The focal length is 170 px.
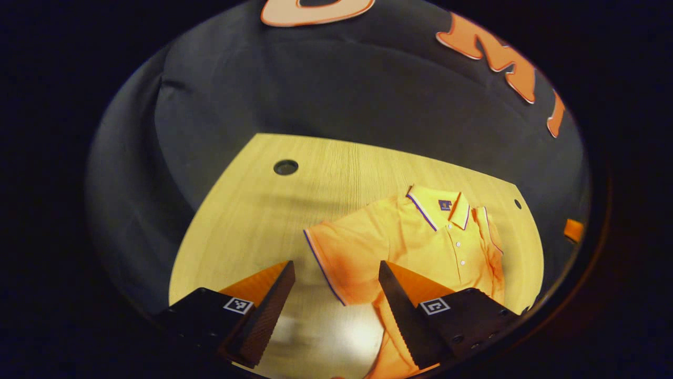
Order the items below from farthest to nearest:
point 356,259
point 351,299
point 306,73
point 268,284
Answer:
point 306,73 > point 356,259 > point 351,299 > point 268,284

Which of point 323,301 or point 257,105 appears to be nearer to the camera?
point 323,301

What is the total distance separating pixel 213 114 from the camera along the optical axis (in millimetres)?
327

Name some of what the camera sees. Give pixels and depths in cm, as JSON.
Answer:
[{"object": "orange polo shirt", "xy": [421, 237], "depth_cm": 26.8}, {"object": "wooden table", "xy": [252, 221], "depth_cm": 26.1}]

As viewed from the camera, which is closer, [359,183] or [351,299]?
[351,299]

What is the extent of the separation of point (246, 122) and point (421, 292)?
0.542m

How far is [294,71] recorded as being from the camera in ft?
0.905

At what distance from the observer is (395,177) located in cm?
38.9

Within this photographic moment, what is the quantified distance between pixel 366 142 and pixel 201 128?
490 millimetres

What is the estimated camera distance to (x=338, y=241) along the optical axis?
0.829ft

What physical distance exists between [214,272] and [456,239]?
1.457 ft

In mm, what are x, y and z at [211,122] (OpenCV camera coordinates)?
(-358, -229, 341)

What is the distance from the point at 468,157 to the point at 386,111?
0.332 metres

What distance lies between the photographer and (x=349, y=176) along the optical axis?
371 millimetres

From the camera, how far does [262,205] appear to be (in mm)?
288

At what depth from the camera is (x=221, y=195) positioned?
0.287 m

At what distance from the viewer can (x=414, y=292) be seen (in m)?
0.086

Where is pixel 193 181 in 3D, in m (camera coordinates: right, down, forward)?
(-0.469, -0.041, 0.403)
